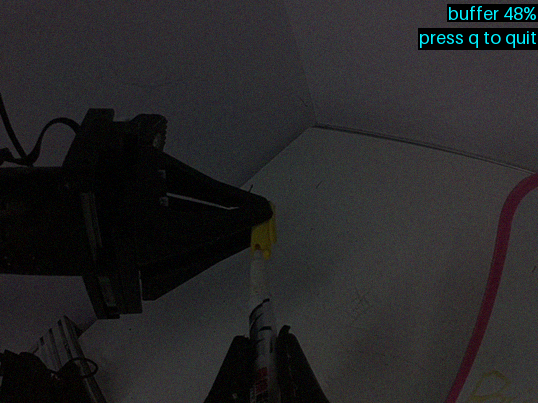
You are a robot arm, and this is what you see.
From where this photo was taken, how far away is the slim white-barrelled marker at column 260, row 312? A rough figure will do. Depth: 102 millimeters.
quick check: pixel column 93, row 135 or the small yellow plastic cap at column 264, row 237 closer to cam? Pixel column 93, row 135.
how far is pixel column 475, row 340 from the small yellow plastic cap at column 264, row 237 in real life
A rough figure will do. roughly 130 millimeters
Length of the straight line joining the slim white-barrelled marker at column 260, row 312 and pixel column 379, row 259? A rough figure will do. The distance is about 320 millimeters.
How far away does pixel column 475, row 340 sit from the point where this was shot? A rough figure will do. Somewhere near 109 millimeters.
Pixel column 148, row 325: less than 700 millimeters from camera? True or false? True.
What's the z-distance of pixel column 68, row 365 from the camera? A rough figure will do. Roughly 350 millimeters from the viewpoint.
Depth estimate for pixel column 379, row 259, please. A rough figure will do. The depth is 374 millimeters.
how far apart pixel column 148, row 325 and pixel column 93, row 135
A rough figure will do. Just about 389 millimeters.
